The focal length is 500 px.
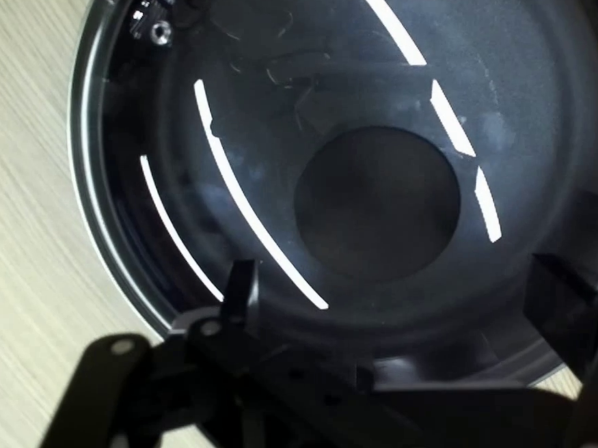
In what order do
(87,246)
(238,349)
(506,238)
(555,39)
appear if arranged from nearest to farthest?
(238,349), (555,39), (506,238), (87,246)

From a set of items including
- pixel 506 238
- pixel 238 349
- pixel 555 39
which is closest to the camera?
pixel 238 349

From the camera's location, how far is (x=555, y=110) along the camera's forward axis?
0.271 m

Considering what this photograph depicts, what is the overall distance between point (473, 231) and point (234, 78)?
0.166 m

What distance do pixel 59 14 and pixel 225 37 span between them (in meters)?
0.093

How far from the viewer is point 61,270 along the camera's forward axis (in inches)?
12.99

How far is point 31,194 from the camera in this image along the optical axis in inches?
12.36

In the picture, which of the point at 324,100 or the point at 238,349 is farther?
the point at 324,100

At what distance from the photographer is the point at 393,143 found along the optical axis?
288 mm

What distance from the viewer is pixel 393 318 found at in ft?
1.033

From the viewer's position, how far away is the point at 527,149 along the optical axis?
0.922 feet

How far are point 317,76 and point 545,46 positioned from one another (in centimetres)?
11.9

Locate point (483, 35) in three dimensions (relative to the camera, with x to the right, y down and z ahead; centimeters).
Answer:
(9.7, -9.9, 26.6)

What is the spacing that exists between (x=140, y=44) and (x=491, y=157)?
0.200m

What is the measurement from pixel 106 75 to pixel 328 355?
200mm

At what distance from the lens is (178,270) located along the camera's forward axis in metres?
0.292

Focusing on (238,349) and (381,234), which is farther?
(381,234)

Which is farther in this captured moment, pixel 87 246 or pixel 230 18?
pixel 87 246

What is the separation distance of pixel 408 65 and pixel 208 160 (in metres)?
0.126

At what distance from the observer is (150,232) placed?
0.285 meters

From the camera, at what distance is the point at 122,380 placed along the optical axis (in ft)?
0.321

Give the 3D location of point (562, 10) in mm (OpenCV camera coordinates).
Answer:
(130, -106, 249)

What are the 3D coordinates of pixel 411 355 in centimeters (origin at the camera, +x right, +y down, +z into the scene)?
(6.8, 8.0, 30.4)
